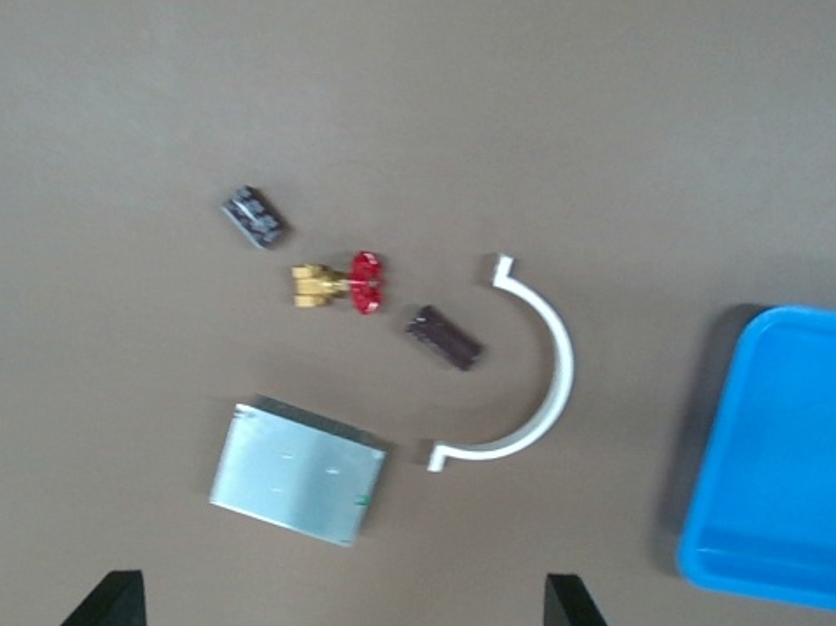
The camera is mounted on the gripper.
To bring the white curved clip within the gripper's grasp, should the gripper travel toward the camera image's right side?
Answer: yes
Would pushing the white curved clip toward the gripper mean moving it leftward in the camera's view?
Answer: yes
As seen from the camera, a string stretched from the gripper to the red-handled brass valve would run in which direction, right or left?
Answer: left
